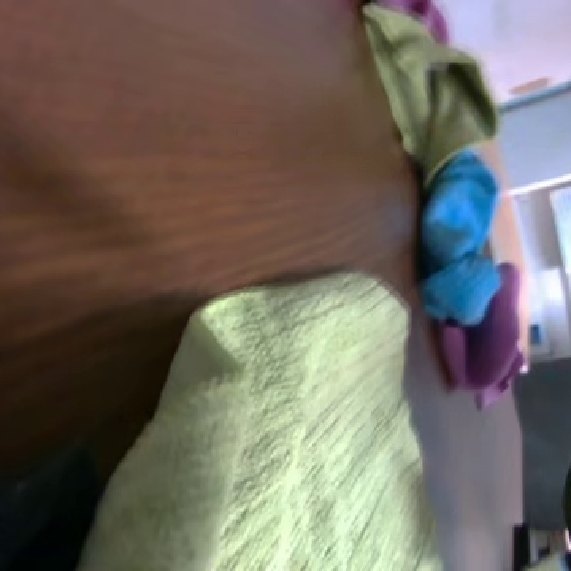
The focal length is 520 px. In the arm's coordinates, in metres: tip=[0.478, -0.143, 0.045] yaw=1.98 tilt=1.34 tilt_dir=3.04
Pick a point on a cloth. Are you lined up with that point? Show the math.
Cloth: pixel (267, 481)
Going straight down, the gripper lands at: (97, 491)
Gap right in the image ≈ 0.053 m
Gap up in the image ≈ 0.011 m
Image right, in the arm's axes = (cos(yaw), sin(yaw)) = (cos(1.98), sin(1.98)) = (-0.398, 0.917)
Image up, in the arm's axes = (-sin(yaw), cos(yaw)) = (-0.917, -0.398)
Move = gap right × image right + gap up × image up = 0.053 × (-0.398, 0.917) + 0.011 × (-0.917, -0.398) = (-0.031, 0.044) m
Target = tip + move = (0.478, -0.143) + (-0.031, 0.044) = (0.447, -0.099) m
Length of the move = √((-0.031)² + 0.044²) = 0.054 m
Lined up (within 0.02 m)? 0.054 ≥ 0.02, so no
